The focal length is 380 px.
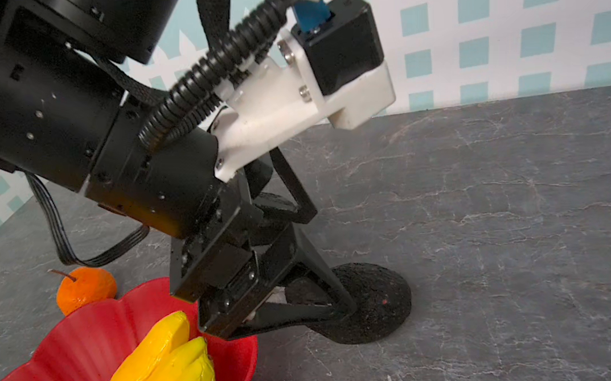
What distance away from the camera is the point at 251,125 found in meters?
0.19

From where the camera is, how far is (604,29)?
468 millimetres

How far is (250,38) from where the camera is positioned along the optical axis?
0.14 metres

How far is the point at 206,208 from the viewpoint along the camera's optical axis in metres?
0.19

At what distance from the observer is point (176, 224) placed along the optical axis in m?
0.19

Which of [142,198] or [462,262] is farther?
[462,262]

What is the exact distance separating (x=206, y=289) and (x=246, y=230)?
0.155 ft

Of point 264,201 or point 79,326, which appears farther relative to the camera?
point 79,326

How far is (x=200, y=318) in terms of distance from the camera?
0.19 metres

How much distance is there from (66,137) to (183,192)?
0.186ft

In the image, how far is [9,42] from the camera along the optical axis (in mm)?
144

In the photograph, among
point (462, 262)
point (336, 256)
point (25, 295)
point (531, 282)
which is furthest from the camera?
point (25, 295)

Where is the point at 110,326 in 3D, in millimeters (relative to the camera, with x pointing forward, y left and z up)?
(317, 179, -116)

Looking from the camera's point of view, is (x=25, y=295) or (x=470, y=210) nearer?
(x=470, y=210)

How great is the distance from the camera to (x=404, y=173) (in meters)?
0.43

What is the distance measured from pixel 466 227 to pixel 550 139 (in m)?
0.13

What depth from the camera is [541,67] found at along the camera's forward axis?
0.50 meters

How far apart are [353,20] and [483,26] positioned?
383mm

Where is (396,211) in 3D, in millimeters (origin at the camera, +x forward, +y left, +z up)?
(392, -84, -21)

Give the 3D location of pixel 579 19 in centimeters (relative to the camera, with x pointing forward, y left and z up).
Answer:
(46.8, -27.7, 16.3)

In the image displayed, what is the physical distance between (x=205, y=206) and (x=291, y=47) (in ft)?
0.27

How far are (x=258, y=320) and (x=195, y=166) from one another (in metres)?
0.09

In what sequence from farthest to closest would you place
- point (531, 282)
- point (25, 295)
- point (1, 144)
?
point (25, 295) > point (531, 282) > point (1, 144)
